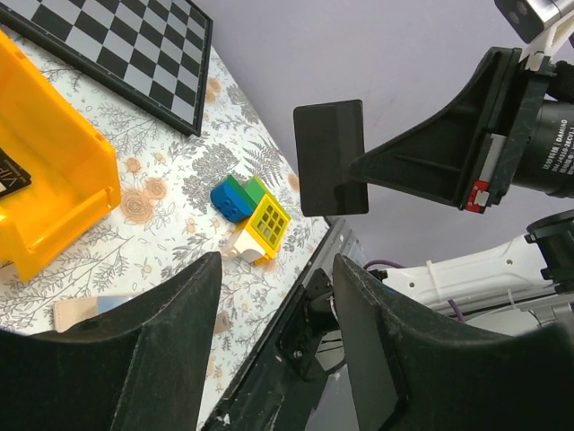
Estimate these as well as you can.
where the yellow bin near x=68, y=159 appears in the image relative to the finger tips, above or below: above
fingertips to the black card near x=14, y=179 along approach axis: 14.9cm
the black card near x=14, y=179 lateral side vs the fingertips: left
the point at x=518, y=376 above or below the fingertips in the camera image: below
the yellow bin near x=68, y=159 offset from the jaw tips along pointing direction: 17.9cm
